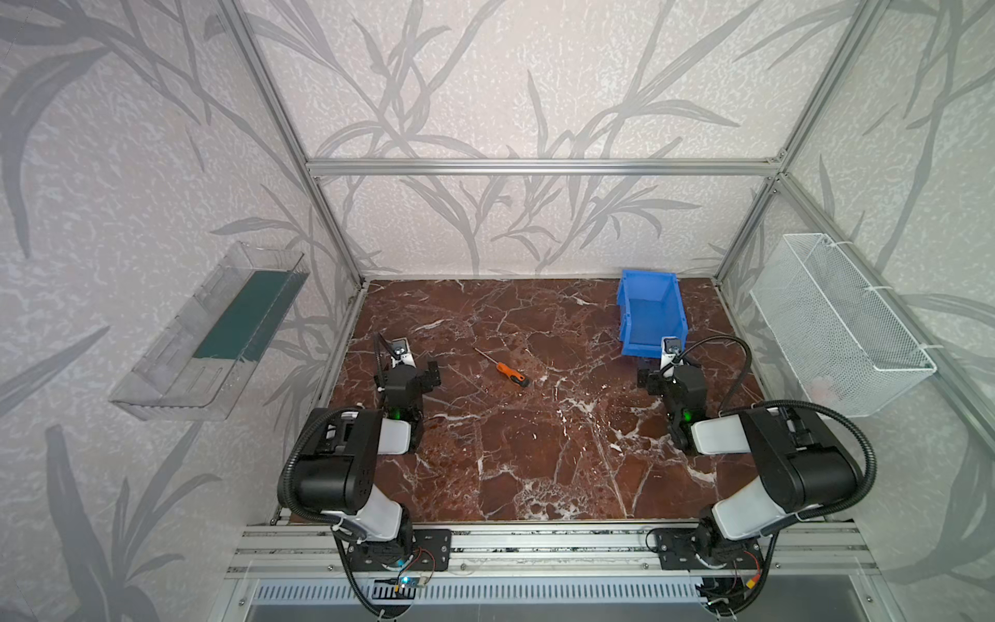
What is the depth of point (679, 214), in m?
1.11
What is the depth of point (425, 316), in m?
1.15
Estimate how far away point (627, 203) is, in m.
1.07
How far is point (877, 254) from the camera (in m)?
0.74
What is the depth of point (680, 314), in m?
1.00
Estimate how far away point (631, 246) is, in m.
1.20
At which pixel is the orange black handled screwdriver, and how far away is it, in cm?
(513, 375), 98.1 cm
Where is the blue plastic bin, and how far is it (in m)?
(650, 309), 1.148 m
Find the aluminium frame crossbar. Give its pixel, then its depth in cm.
(766, 167), 96.0 cm
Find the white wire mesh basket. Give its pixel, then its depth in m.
(844, 348), 0.656 m
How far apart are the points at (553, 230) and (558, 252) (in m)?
0.09
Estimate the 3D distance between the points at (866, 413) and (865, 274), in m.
0.27
